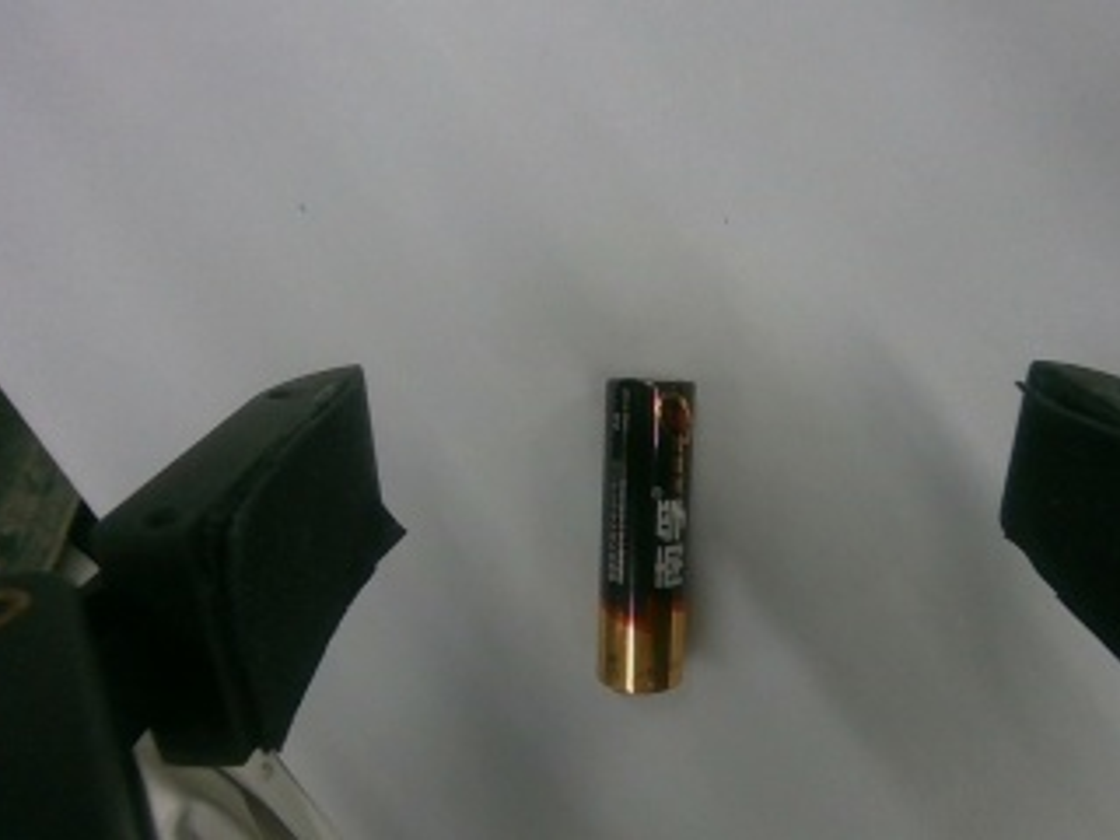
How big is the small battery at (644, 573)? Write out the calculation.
True span ≈ 4.8 cm
Edges: (641, 692), (651, 384)
Apparent span = √((651 − 641)² + (692 − 384)²) = 308 px
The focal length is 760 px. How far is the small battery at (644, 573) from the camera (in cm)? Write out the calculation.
Distance = focal length × true span ÷ apparent span = 760 × 4.8 ÷ 308 = 11.8 cm
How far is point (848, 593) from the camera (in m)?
0.128
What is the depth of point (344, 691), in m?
0.141
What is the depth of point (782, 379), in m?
0.126
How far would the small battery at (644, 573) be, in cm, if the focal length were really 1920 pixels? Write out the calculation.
Distance = focal length × true span ÷ apparent span = 1920 × 4.8 ÷ 308 = 29.9 cm
